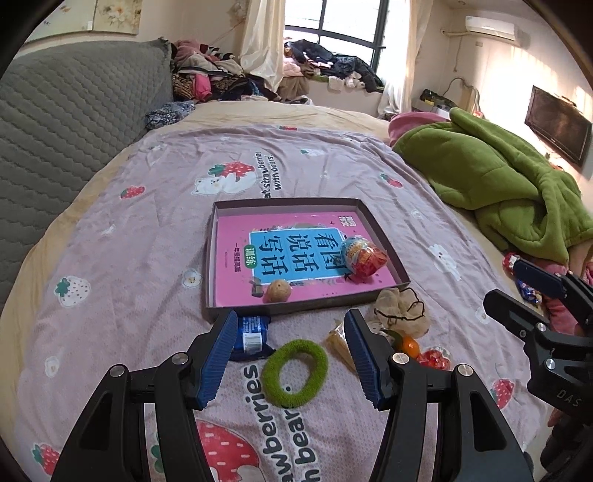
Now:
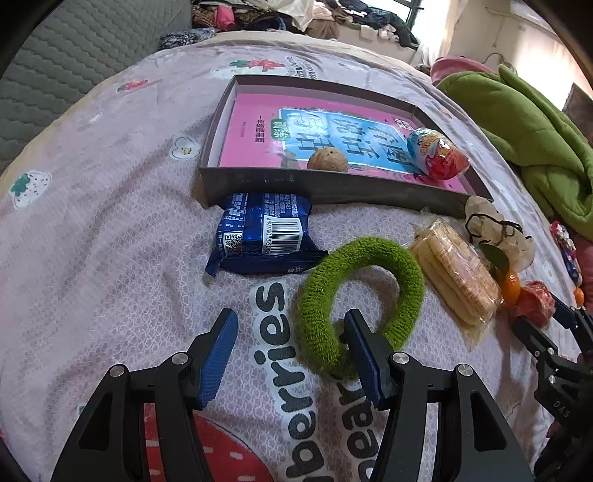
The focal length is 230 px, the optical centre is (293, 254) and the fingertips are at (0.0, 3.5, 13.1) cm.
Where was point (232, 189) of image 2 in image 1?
[225, 315]
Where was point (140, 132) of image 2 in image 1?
[156, 260]
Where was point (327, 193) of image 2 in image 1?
[278, 311]
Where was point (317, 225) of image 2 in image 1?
[273, 330]
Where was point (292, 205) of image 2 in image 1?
[258, 324]
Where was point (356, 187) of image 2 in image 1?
[294, 306]
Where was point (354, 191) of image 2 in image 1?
[294, 308]
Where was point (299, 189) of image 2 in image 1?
[261, 311]
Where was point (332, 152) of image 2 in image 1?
[279, 285]
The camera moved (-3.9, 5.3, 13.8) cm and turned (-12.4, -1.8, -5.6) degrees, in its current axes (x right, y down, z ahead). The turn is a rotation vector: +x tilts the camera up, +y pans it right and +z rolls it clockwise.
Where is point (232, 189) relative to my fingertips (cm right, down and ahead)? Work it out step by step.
Same point in image 1: (225, 315)
Lens distortion: too large to triangulate
Depth ~ 14.9 cm
Right of the camera ~ -4.1 cm
Down from the camera ~ -4.5 cm
From the fingertips = (right, down, depth) - fingertips = (-4.1, -4.5, 14.9) - (0.0, 3.5, 13.1) = (-4.1, -8.0, 1.8) cm
Between the fingers? no
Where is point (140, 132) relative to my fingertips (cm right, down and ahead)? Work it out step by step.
Same point in image 1: (156, 260)
Lens distortion: too large to triangulate
Depth ~ 18.8 cm
Right of the camera ~ -17.1 cm
Down from the camera ~ -13.6 cm
From the fingertips = (right, down, depth) - fingertips = (-17.1, -13.6, 18.8) - (0.0, 3.5, 13.1) = (-17.1, -17.1, 5.7) cm
Between the fingers? no
